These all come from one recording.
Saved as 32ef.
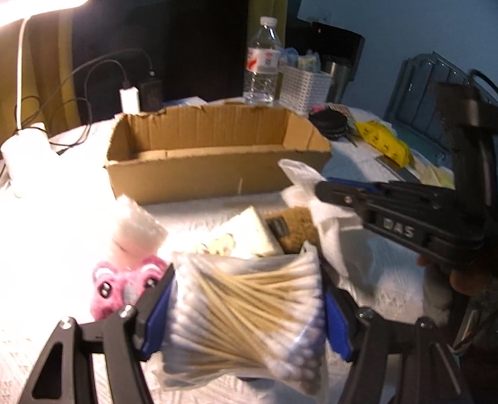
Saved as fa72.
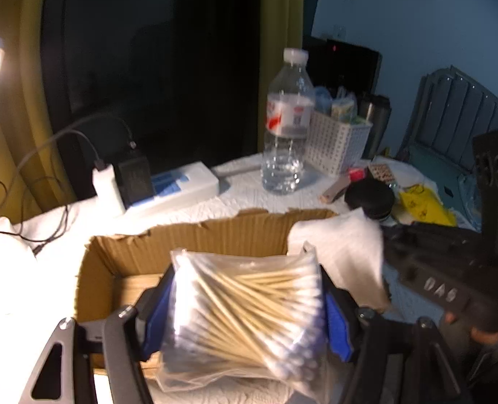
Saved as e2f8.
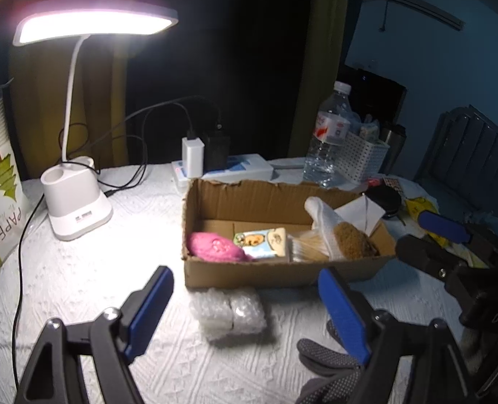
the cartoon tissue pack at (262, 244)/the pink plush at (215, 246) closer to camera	The pink plush.
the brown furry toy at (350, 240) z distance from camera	23.1 centimeters.
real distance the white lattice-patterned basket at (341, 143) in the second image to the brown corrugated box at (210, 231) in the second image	29.3 centimeters.
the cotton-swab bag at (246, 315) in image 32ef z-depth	8.6 centimeters.
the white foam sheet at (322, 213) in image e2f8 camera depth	27.1 centimeters.
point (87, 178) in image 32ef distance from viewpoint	25.3 centimeters.
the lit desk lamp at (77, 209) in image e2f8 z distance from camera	26.3 centimeters.
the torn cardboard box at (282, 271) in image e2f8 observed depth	20.8 centimeters.
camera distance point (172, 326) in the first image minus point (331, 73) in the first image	-43.3 centimeters.
